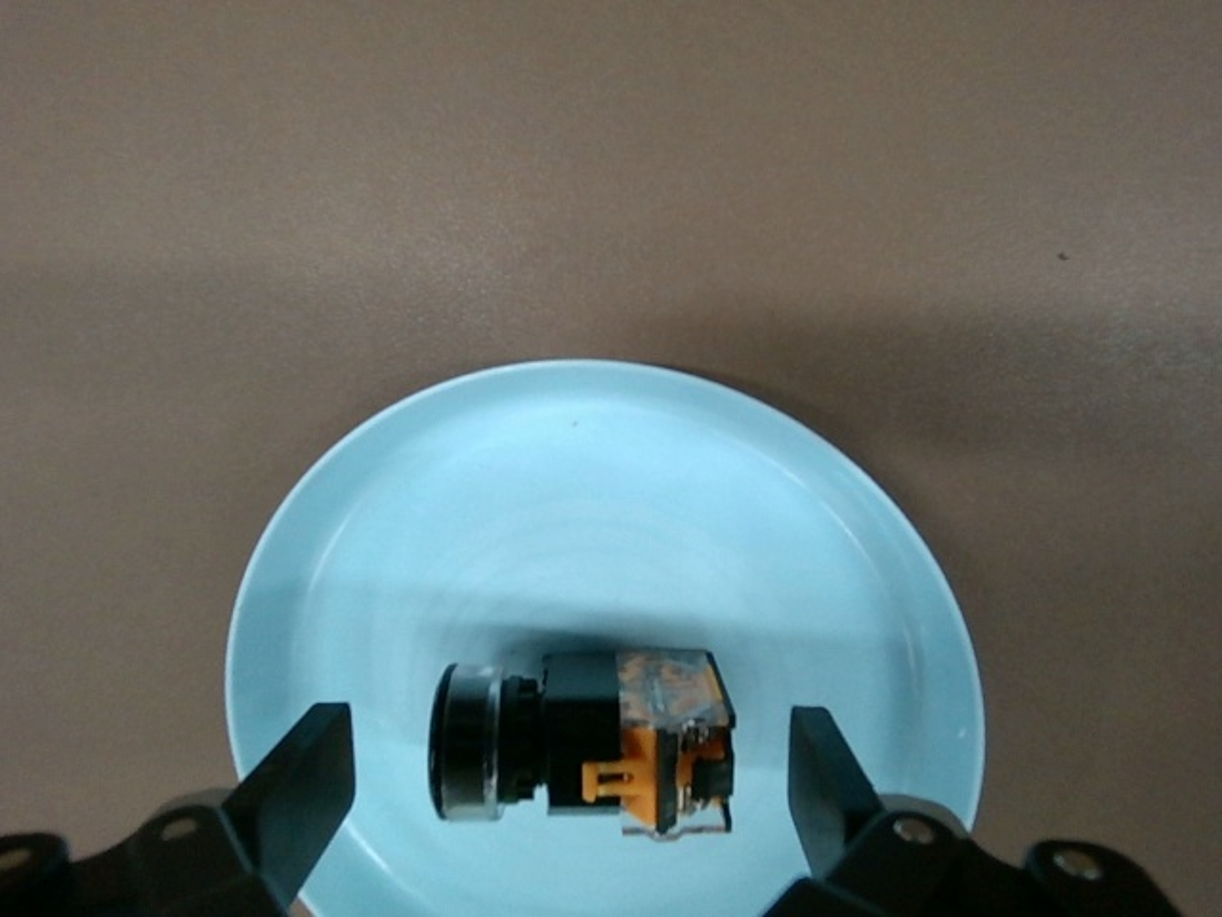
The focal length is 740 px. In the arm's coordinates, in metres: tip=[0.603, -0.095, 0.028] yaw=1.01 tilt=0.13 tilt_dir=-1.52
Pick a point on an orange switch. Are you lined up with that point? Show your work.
Orange switch: pixel (581, 742)
Going straight down, the gripper lands at: (570, 746)
Error right in the image: about 0.003 m
Error up in the image: about 0.004 m
Image right, in the arm's axes = (cos(yaw), sin(yaw)) = (cos(1.01), sin(1.01)) = (0.532, 0.847)
Image up, in the arm's axes = (-sin(yaw), cos(yaw)) = (-0.847, 0.532)
Move = error right * image right + error up * image up = 0.003 * (0.532, 0.847) + 0.004 * (-0.847, 0.532) = (-0.002, 0.005) m
New position = tip + move = (0.603, -0.095) + (-0.002, 0.005) = (0.601, -0.090) m
Length of the move = sqrt((-0.002)^2 + 0.005^2) = 0.005 m
Lined up (within 0.02 m)? 0.005 < 0.02, so yes
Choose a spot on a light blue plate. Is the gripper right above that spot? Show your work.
Light blue plate: pixel (573, 495)
Going straight down, the gripper lands at: (570, 746)
Error right in the image: about -0.002 m
Error up in the image: about 0.052 m
Image right, in the arm's axes = (cos(yaw), sin(yaw)) = (cos(1.01), sin(1.01)) = (0.532, 0.847)
Image up, in the arm's axes = (-sin(yaw), cos(yaw)) = (-0.847, 0.532)
Move = error right * image right + error up * image up = -0.002 * (0.532, 0.847) + 0.052 * (-0.847, 0.532) = (-0.045, 0.026) m
New position = tip + move = (0.603, -0.095) + (-0.045, 0.026) = (0.558, -0.069) m
Length of the move = sqrt((-0.045)^2 + 0.026^2) = 0.052 m
Lined up (within 0.02 m)? 0.052 >= 0.02, so no
